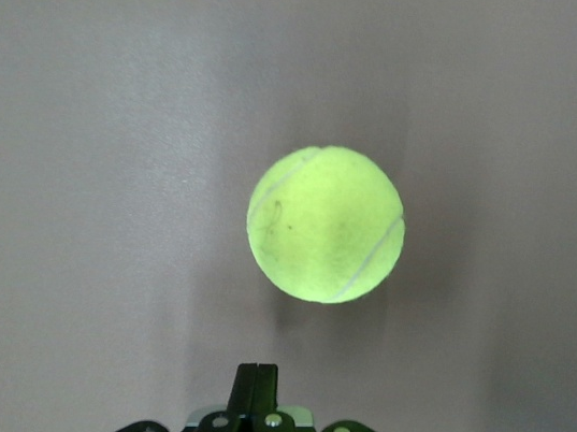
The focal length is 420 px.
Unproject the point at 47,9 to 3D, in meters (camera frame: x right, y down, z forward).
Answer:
(-0.111, -0.095, 0.192)

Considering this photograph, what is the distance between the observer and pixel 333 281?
157mm

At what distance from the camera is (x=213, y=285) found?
0.204 m

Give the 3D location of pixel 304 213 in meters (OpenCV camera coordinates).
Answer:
(0.006, -0.001, 0.153)

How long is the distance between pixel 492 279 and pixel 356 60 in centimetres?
12.9

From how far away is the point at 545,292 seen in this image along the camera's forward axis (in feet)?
0.703

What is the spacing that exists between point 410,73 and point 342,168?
76mm

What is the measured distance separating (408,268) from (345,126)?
0.077 metres

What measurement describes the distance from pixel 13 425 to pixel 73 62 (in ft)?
0.594

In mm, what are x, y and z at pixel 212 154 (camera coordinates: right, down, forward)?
(-37, -29, 200)

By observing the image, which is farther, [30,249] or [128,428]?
[30,249]

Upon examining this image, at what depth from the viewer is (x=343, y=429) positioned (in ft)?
0.354

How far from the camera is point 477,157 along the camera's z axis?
208 millimetres

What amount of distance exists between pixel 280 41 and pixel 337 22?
0.094ft

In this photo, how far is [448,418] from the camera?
0.216 metres

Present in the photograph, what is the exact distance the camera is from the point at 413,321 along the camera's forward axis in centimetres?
21.1

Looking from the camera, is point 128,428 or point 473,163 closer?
point 128,428

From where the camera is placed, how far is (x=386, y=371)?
0.212 metres

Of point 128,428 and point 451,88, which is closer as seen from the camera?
point 128,428

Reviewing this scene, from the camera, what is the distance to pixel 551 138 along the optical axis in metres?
0.209
